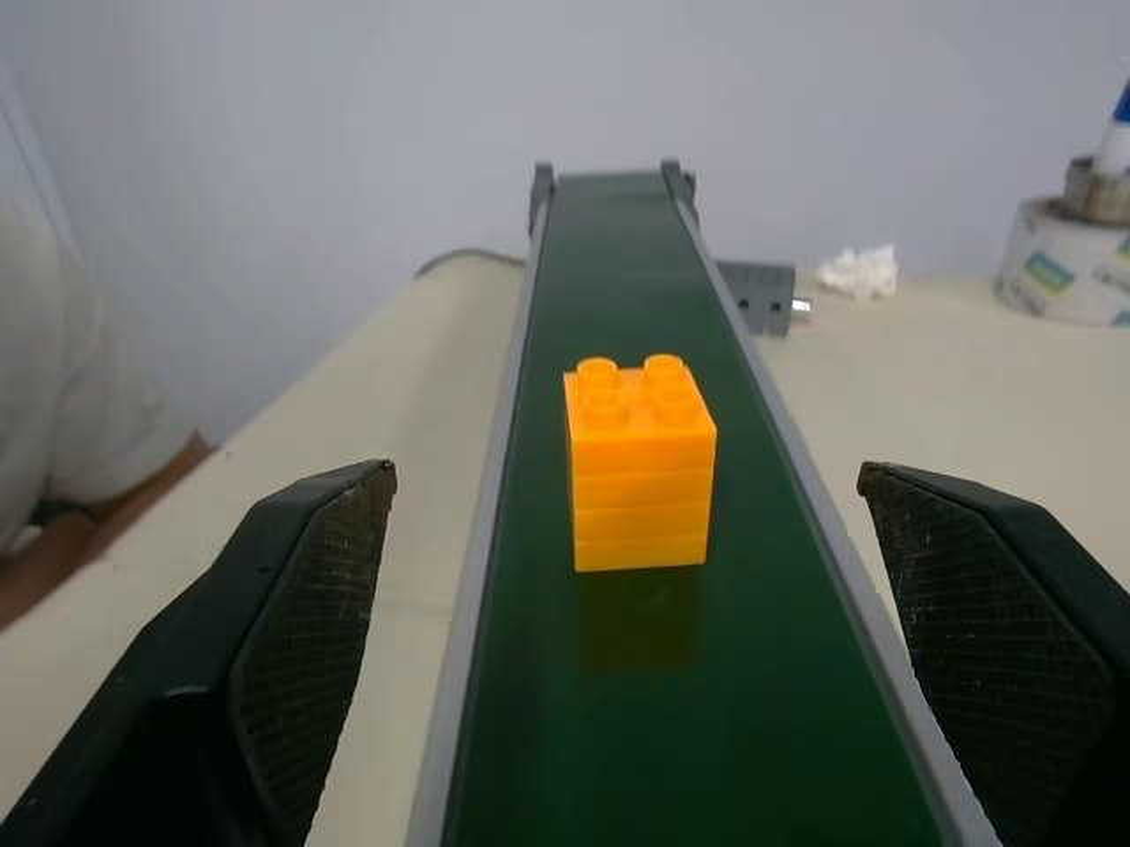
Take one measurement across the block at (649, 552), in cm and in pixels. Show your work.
Actual size: about 2.6 cm
Edges: (574, 557), (704, 549)
Apparent size = sqrt((704 - 574)^2 + (557 - 549)^2) = 130 px
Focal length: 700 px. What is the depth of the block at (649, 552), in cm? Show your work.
Distance = focal length * actual size / apparent size = 700 * 2.6 / 130 = 14.0 cm
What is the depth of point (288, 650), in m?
0.066
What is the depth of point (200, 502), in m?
0.329
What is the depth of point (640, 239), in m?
0.350
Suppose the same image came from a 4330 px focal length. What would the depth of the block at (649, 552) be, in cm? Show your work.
Distance = focal length * actual size / apparent size = 4330 * 2.6 / 130 = 86.6 cm
